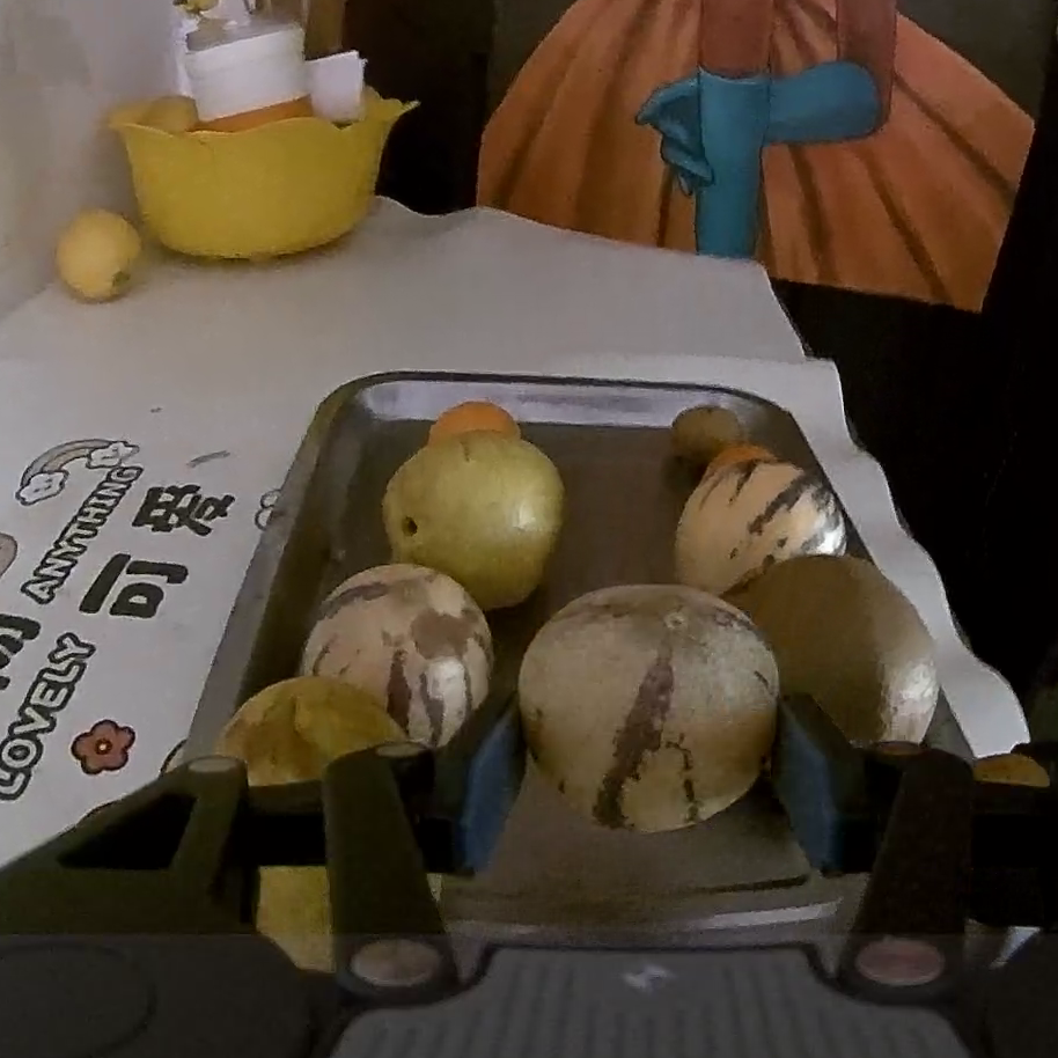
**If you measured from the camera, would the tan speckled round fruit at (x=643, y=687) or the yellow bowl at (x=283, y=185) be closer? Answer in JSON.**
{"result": "tan speckled round fruit"}

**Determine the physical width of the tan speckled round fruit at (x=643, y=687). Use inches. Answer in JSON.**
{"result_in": 1.8}

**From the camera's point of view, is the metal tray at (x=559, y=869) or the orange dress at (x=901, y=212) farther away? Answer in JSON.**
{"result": "orange dress"}

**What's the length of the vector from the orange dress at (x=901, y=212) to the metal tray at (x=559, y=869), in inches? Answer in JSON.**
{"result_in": 33.9}

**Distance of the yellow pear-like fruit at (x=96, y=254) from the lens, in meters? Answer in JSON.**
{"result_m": 0.414}

